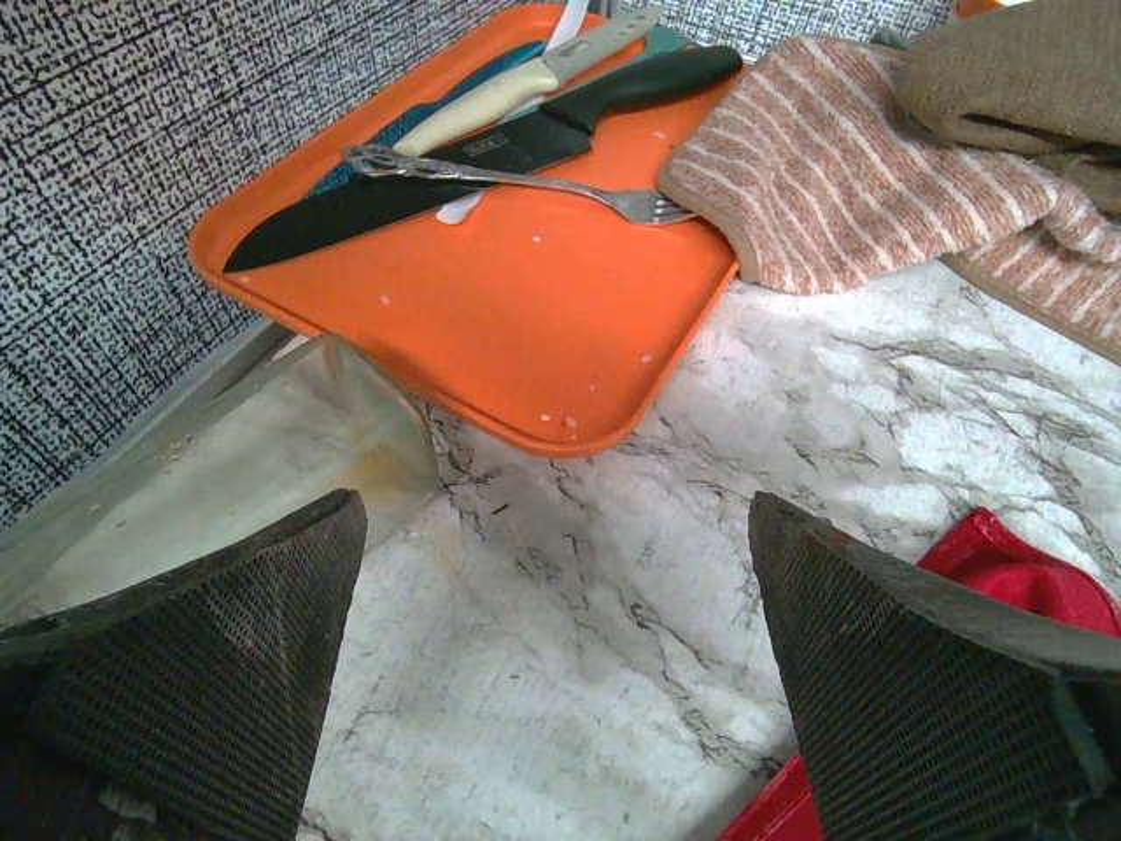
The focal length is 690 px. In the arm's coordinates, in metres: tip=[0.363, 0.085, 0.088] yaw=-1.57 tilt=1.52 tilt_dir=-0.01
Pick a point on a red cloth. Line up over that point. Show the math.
Red cloth: at (978, 556)
Going straight down, the gripper lands at: (525, 637)
Offset right in the picture ≈ 0.155 m
Offset up in the picture ≈ 0.028 m
Picture right, in the arm's axes = (cos(yaw), sin(yaw)) = (cos(-1.57), sin(-1.57)) = (0.001, -1.000)
Picture up, in the arm's axes = (-sin(yaw), cos(yaw)) = (1.000, 0.001)
Move = offset right × picture right + offset up × picture up = 0.155 × (0.001, -1.000) + 0.028 × (1.000, 0.001) = (0.028, -0.155) m
Target = tip + move = (0.363, 0.085) + (0.028, -0.155) = (0.391, -0.070) m
Distance to move = √(0.028² + (-0.155)²) = 0.158 m
Lined up before the move (within 0.02 m)? 0.158 ≥ 0.02, so no
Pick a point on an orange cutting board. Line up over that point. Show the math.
Orange cutting board: at (543, 316)
Going straight down, the gripper lands at: (525, 637)
Offset right in the picture ≈ 0.004 m
Offset up in the picture ≈ 0.138 m
Picture right, in the arm's axes = (cos(yaw), sin(yaw)) = (cos(-1.57), sin(-1.57)) = (0.001, -1.000)
Picture up, in the arm's axes = (-sin(yaw), cos(yaw)) = (1.000, 0.001)
Move = offset right × picture right + offset up × picture up = 0.004 × (0.001, -1.000) + 0.138 × (1.000, 0.001) = (0.138, -0.004) m
Target = tip + move = (0.363, 0.085) + (0.138, -0.004) = (0.501, 0.081) m
Distance to move = √(0.138² + (-0.004)²) = 0.138 m
Lined up before the move (within 0.02 m)? 0.138 ≥ 0.02, so no
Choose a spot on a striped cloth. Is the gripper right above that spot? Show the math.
Striped cloth: at (808, 167)
Going straight down, the gripper lands at: (525, 637)
Offset right in the picture ≈ 0.128 m
Offset up in the picture ≈ 0.216 m
Picture right, in the arm's axes = (cos(yaw), sin(yaw)) = (cos(-1.57), sin(-1.57)) = (0.001, -1.000)
Picture up, in the arm's axes = (-sin(yaw), cos(yaw)) = (1.000, 0.001)
Move = offset right × picture right + offset up × picture up = 0.128 × (0.001, -1.000) + 0.216 × (1.000, 0.001) = (0.216, -0.128) m
Target = tip + move = (0.363, 0.085) + (0.216, -0.128) = (0.579, -0.043) m
Distance to move = √(0.216² + (-0.128)²) = 0.251 m
Lined up (within 0.02 m)? 0.251 ≥ 0.02, so no
